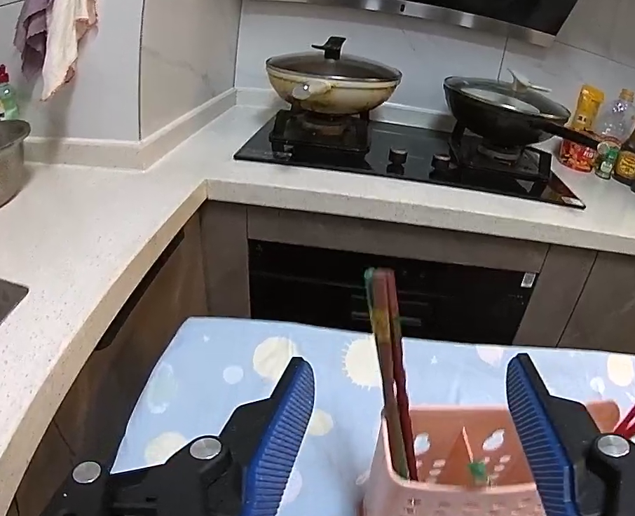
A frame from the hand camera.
(1) Give the depth of pixel <420, 456> relative to the camera. Round it. Reply in plain English.
Solution: Roughly 11 inches.
(2) What depth does the camera see pixel <393, 37> at? Round it. Reply in plain English.
Solution: About 44 inches from the camera.
(3) Q: distance between pixel <394, 101> and pixel <393, 37>? Round it. Reply in plain English.
Solution: That's roughly 8 inches.
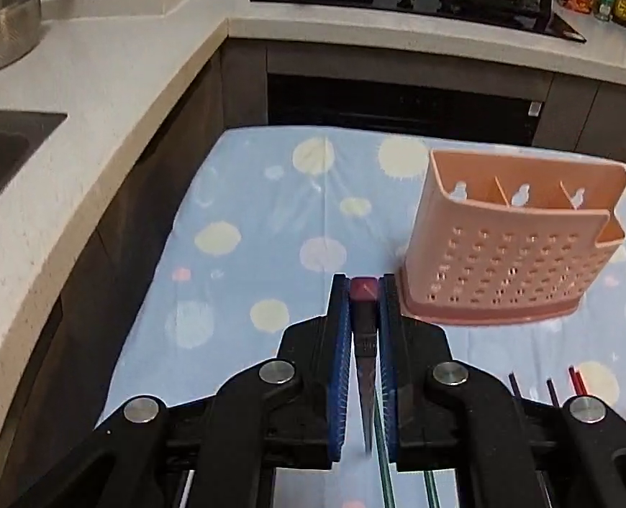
(4) Give the depth of pixel <470, 160> relative to the camera. Round it. Reply in plain English.
Solution: Roughly 13 inches.
(5) What depth does the camera see pixel <191, 102> at? Round it. Reply in plain English.
Solution: About 26 inches from the camera.
(6) Q: distance between pixel <250, 182> and pixel <290, 214>? Round it. Reply in plain English.
Solution: That's roughly 3 inches.
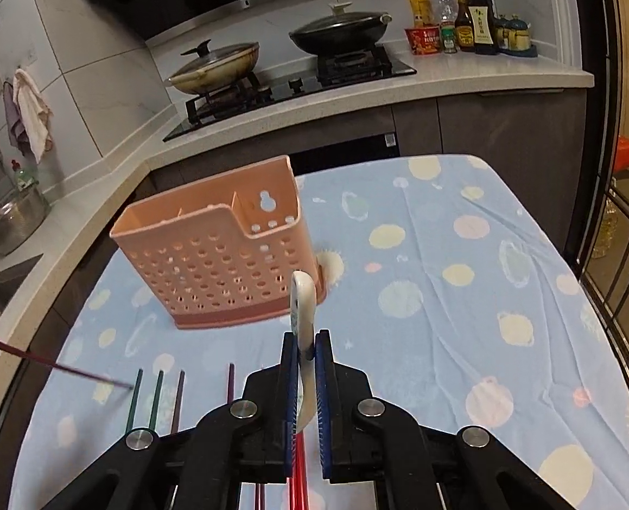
(7) Give the depth of pixel <93, 426> relative to the camera. Round it. Reply in plain English.
Solution: Roughly 11 inches.
(8) What depth does the camera see pixel <485, 11> at? Round it. Reply in plain English.
Solution: About 30 inches from the camera.
(9) Q: distance between pixel <56, 102> and pixel <214, 80>? Round it. Reply in plain English.
Solution: That's roughly 20 inches.
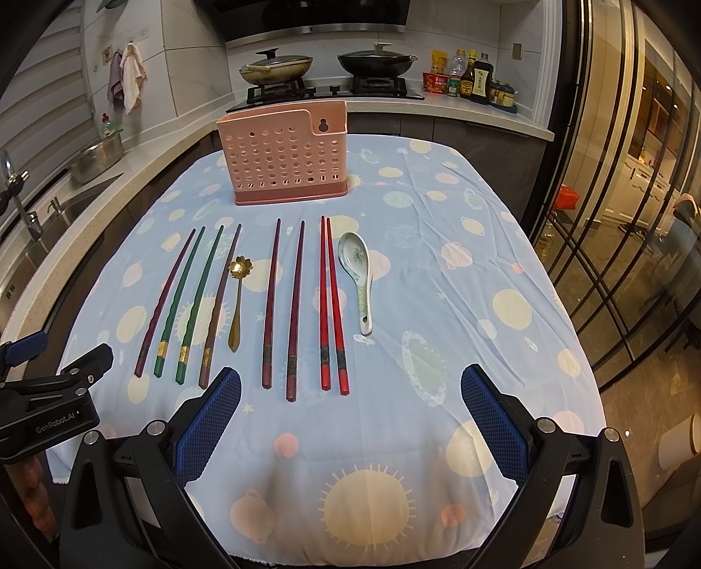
(10) Give the depth of pixel <269, 302> relative to the camera. Round it. Reply in plain English.
Solution: Roughly 11 inches.
(11) What depth does the camera see pixel <580, 331> at? Round it. Reply in plain English.
Solution: About 29 inches from the camera.
(12) Q: distance between pixel <422, 219> and pixel <269, 302>? Round it. Reply in plain English.
Solution: That's roughly 9 inches.
